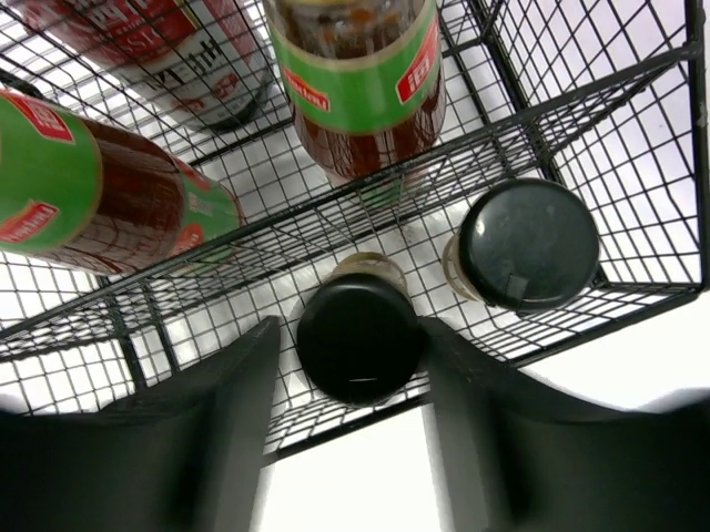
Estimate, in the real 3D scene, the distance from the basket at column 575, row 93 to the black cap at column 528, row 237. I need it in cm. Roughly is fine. 4 centimeters.
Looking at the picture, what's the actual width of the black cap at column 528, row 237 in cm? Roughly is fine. 4 centimeters.
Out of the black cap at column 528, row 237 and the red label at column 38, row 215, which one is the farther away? The black cap.
